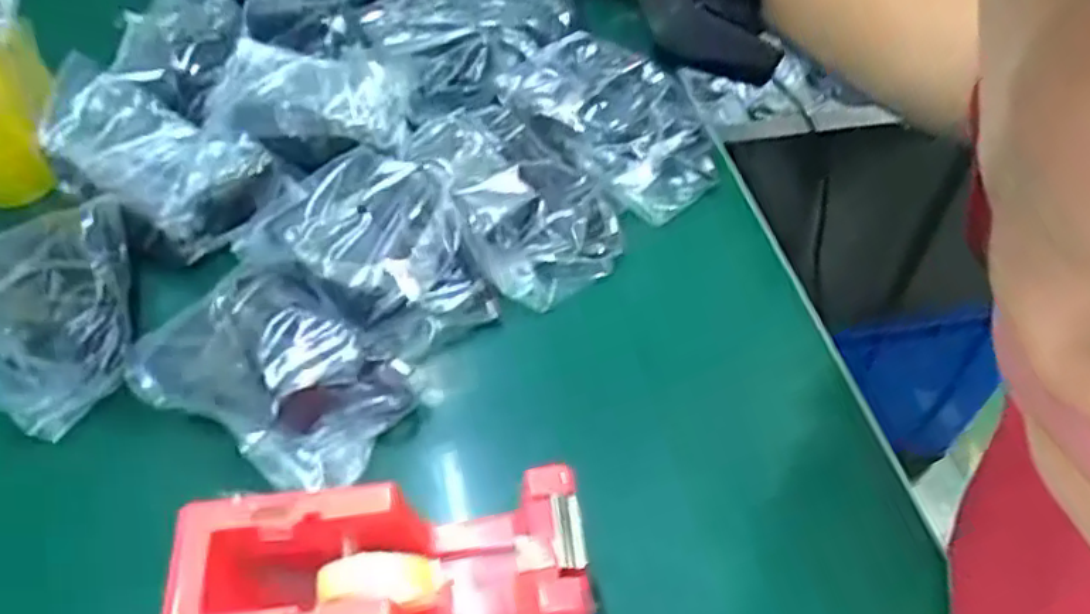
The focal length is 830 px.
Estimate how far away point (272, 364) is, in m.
0.341
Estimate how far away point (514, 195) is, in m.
0.396
